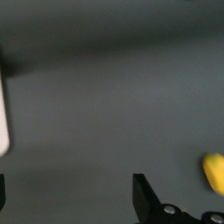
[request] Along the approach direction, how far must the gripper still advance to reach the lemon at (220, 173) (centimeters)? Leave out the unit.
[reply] 25.7
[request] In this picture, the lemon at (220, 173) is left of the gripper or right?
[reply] right
